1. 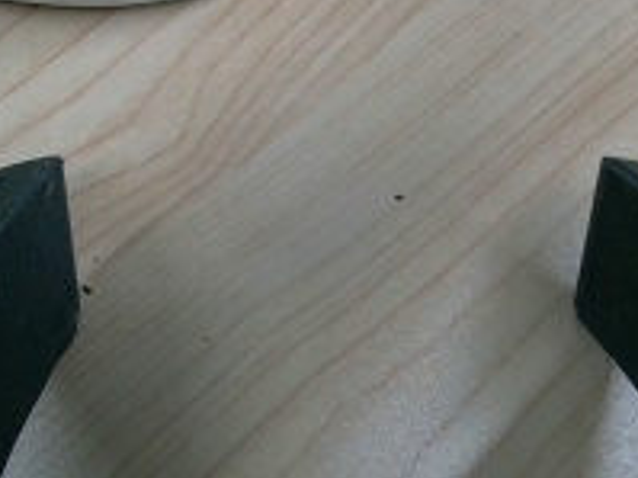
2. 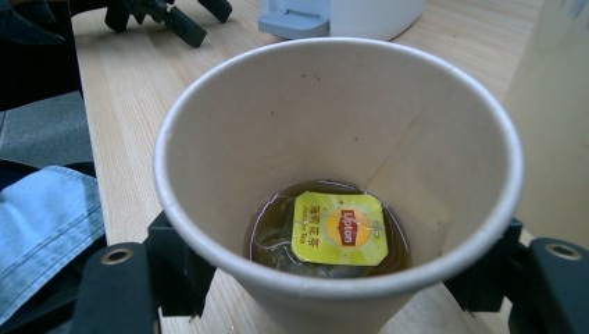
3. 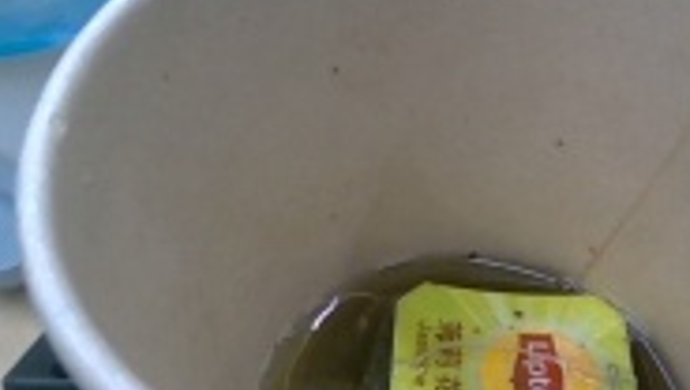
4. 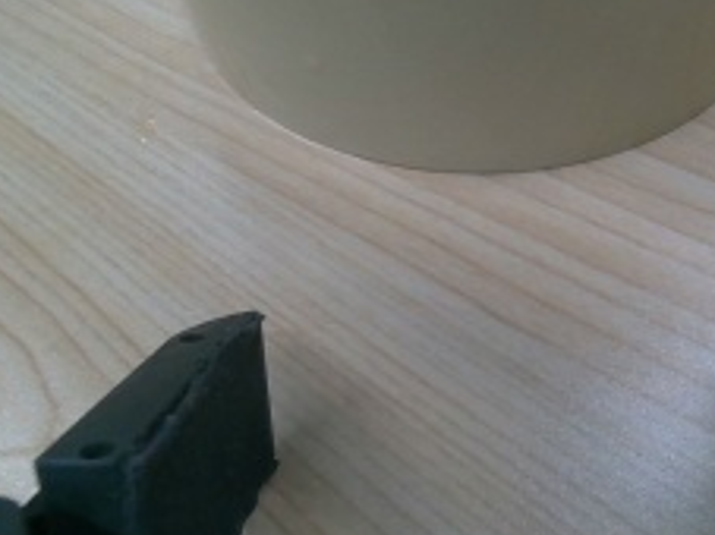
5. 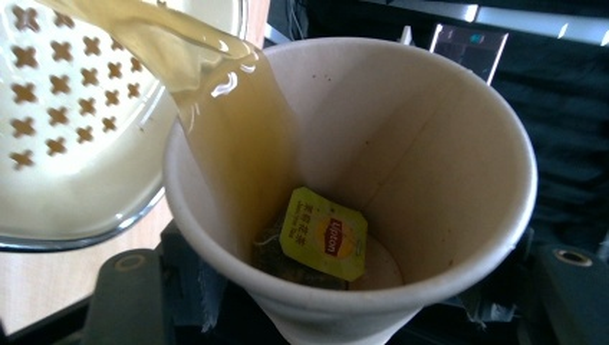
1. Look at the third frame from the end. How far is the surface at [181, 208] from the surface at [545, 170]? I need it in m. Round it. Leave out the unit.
0.05
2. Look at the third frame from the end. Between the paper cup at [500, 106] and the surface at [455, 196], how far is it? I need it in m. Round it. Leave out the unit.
0.02
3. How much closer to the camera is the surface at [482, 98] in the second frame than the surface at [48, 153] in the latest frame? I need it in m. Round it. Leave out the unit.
0.04
